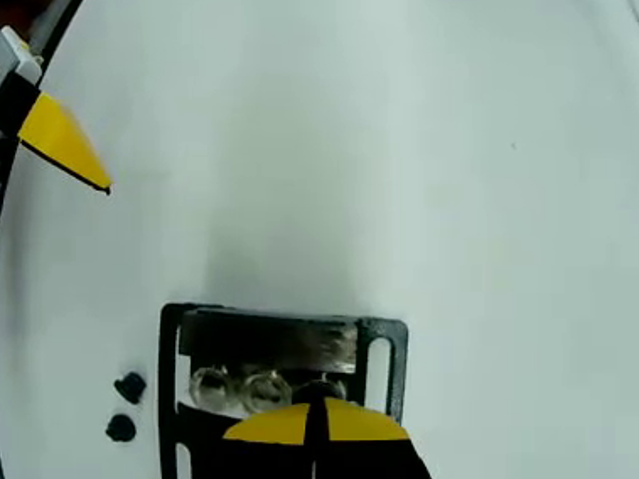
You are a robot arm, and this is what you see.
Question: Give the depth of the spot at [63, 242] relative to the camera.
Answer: Approx. 8.0 inches.

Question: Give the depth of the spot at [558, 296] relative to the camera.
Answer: Approx. 7.4 inches.

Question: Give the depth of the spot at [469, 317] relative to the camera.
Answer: Approx. 7.4 inches.

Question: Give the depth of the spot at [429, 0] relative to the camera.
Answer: Approx. 9.2 inches.

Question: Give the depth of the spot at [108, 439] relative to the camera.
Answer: Approx. 6.9 inches.

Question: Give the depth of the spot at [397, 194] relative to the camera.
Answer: Approx. 8.0 inches.

